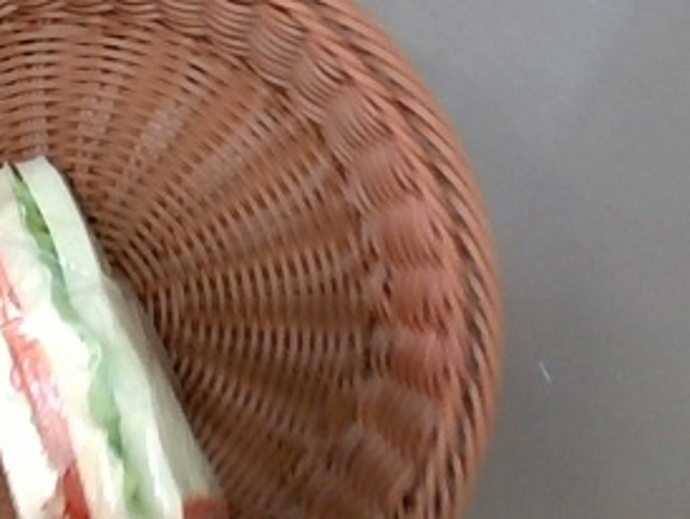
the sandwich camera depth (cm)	29.0
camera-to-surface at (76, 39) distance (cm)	34.3
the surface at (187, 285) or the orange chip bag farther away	no orange chip bag in this image
